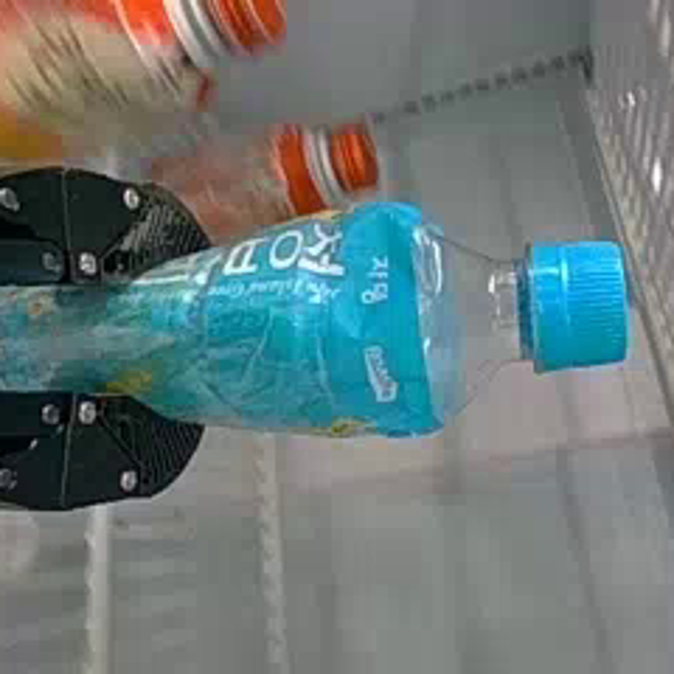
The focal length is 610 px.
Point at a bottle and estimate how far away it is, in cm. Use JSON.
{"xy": [332, 329], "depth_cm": 13.2}
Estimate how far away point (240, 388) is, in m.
0.145
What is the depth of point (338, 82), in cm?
44.5
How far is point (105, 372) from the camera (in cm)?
15.6
